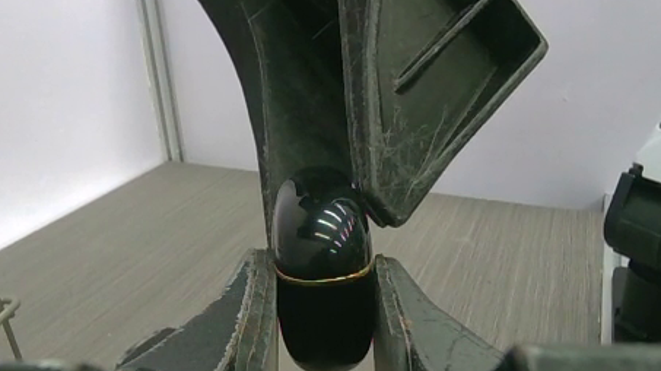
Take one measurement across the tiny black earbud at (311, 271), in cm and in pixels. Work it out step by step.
Real size ≈ 2.0 cm
Opposite edges: (277, 274), (372, 267)
Apparent size = √((372 − 277)² + (274 − 267)²) = 95 px
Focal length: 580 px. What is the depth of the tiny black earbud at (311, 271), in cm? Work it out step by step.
Distance from the camera = focal length × real size / apparent size = 580 × 2.0 / 95 = 12.2 cm
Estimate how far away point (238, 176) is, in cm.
92.1
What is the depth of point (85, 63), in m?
0.85
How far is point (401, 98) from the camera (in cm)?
14.9
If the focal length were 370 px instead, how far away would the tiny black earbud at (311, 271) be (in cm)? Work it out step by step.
Distance from the camera = focal length × real size / apparent size = 370 × 2.0 / 95 = 7.8 cm
